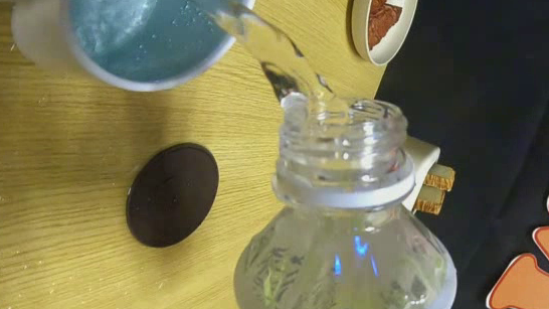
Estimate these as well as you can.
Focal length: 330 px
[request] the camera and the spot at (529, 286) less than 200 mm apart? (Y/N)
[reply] N
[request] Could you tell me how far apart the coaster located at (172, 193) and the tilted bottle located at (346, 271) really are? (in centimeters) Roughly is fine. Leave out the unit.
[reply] 23
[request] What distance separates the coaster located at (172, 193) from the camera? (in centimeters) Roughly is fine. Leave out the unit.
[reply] 28
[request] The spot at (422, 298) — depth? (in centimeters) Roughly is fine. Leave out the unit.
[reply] 7
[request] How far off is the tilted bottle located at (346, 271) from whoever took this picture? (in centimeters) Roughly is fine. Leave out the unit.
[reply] 7
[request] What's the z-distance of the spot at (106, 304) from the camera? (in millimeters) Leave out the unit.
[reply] 238
